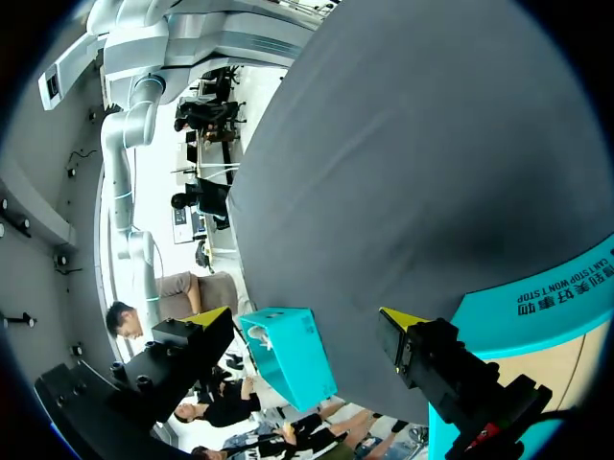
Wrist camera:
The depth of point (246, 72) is 272 centimeters.
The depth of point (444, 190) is 22 centimeters.
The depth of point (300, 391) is 44 centimeters.
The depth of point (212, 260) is 263 centimeters.
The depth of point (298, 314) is 52 centimeters.
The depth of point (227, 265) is 302 centimeters.
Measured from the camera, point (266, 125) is 60 centimeters away.
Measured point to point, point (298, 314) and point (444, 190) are 46 centimeters apart.
